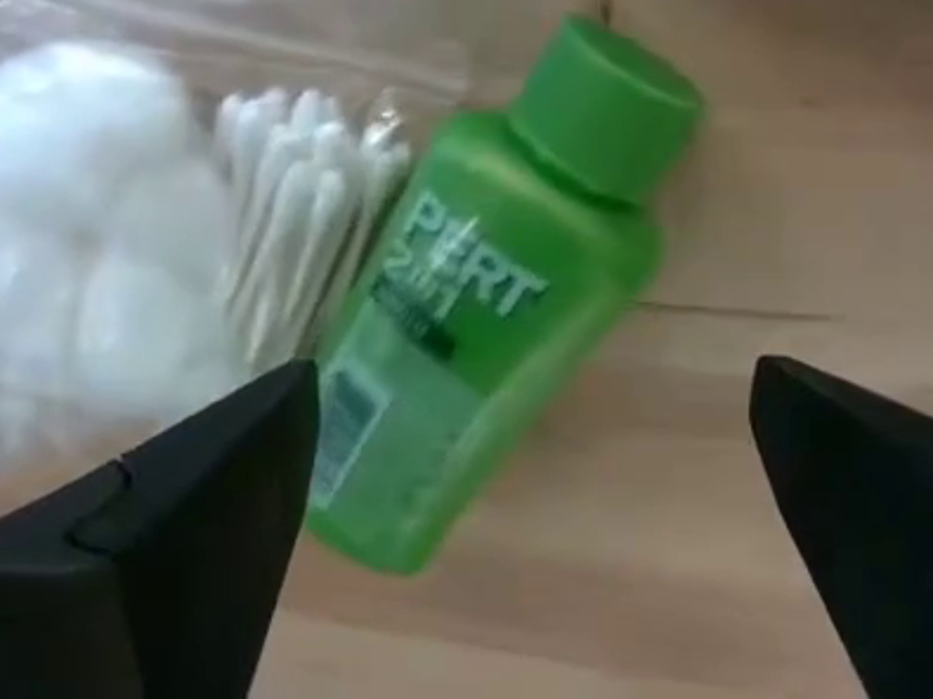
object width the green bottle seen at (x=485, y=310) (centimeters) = 3.5
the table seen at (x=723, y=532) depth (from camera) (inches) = 5.5
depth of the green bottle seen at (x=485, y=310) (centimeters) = 10.8
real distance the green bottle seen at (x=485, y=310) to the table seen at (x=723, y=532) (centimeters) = 6.9
